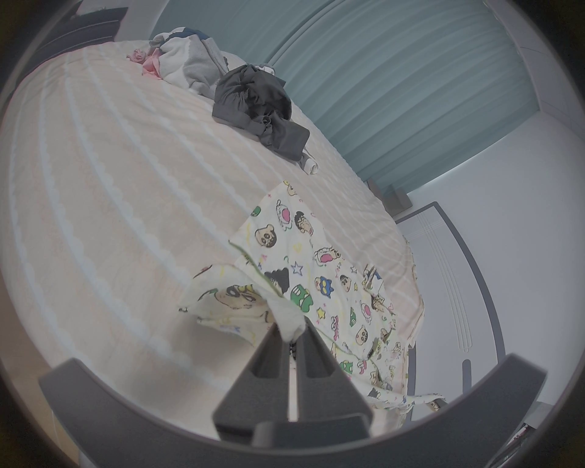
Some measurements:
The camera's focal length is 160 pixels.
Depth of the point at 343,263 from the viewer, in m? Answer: 0.404
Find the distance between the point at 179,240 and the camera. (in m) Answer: 0.178
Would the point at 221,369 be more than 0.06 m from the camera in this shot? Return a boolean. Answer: true
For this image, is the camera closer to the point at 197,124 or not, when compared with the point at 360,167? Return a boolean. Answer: true
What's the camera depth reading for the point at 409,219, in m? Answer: 1.176
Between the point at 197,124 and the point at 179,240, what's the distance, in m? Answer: 0.273
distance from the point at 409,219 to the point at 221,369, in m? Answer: 1.542
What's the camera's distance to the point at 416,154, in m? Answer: 1.146
